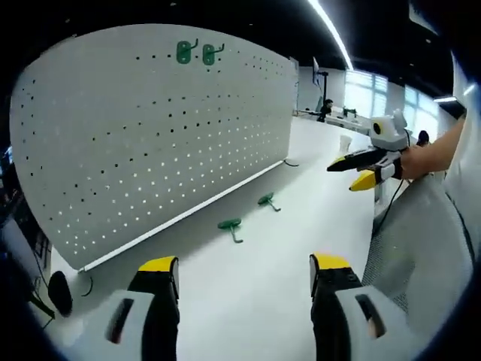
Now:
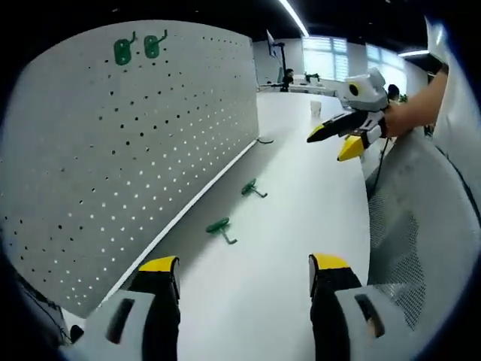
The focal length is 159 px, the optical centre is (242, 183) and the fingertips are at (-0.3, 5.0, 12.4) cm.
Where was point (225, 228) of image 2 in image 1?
[235, 228]
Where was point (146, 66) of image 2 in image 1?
[201, 70]
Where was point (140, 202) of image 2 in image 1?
[155, 189]
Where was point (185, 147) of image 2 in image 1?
[218, 149]
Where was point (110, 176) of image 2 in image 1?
[135, 158]
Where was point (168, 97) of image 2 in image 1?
[214, 102]
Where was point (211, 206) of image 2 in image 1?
[227, 207]
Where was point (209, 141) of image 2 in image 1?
[240, 150]
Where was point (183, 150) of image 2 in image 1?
[216, 151]
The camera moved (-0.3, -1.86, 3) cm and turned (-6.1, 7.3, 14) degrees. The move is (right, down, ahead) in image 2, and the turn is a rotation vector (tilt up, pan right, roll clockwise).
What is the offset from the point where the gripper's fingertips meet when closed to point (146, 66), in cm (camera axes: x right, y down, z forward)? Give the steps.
In image 1: (201, 70)
Lens distortion: too large to triangulate
Depth by eye ≈ 15.4 cm
Right of the camera ≈ -14.2 cm
Down from the camera ≈ -17.3 cm
From the fingertips = (right, down, depth) - fingertips = (-14.2, -17.3, 15.4) - (-0.3, 5.0, 12.4) = (-13.9, -22.3, 3.0) cm
Between the fingers? no
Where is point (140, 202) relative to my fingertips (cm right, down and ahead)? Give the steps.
In image 1: (155, 189)
Lens distortion: too large to triangulate
Depth by eye ≈ 21.4 cm
Right of the camera ≈ -16.2 cm
Down from the camera ≈ 3.0 cm
From the fingertips = (right, down, depth) - fingertips = (-16.2, 3.0, 21.4) - (-0.3, 5.0, 12.4) = (-15.9, -2.0, 9.0) cm
Between the fingers? no
